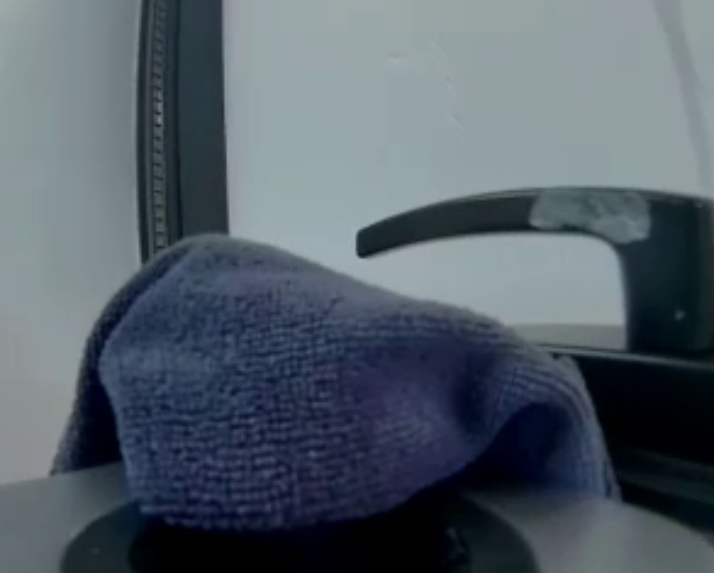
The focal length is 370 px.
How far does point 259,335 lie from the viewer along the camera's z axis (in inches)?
2.50

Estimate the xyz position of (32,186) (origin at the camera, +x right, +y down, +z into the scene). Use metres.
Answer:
(-0.391, -0.117, 0.338)

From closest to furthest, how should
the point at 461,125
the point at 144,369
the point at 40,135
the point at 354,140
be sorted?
the point at 144,369 → the point at 461,125 → the point at 354,140 → the point at 40,135

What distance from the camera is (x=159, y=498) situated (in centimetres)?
5.2

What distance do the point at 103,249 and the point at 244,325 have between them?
44.8 cm

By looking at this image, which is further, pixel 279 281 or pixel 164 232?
pixel 164 232

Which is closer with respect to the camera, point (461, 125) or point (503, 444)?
point (503, 444)

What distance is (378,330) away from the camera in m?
0.067

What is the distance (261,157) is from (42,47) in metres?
0.348

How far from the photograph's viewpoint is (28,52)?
11.85 inches

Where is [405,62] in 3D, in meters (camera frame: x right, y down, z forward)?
(0.033, -0.139, 0.208)

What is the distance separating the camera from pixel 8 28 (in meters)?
0.276

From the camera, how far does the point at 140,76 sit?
361 mm

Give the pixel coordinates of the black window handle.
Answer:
(605, 230)

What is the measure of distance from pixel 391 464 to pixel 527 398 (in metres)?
0.030

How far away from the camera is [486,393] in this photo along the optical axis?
7.2cm

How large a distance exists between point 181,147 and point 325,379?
1.275 feet

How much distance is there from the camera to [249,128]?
349 mm
